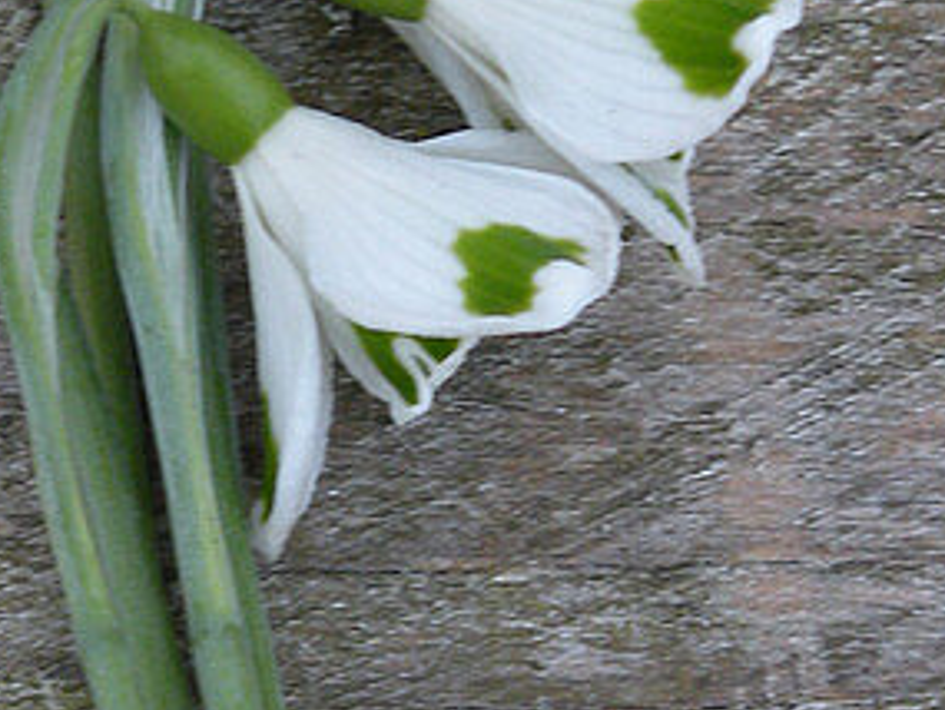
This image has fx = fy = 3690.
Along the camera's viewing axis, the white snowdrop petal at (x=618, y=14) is 8.4 inches out.
